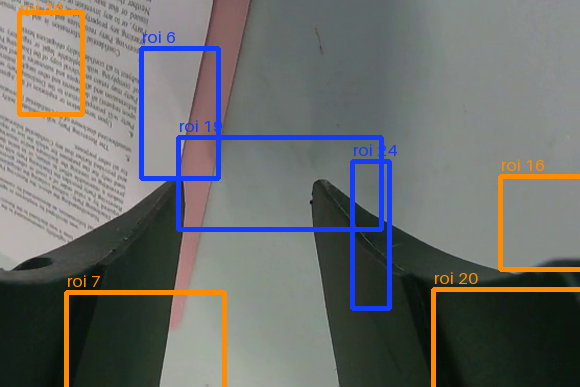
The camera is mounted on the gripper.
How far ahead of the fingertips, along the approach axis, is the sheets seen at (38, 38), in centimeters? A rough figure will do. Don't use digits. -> Nine centimetres.
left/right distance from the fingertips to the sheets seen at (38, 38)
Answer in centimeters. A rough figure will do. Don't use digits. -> Left ten centimetres.
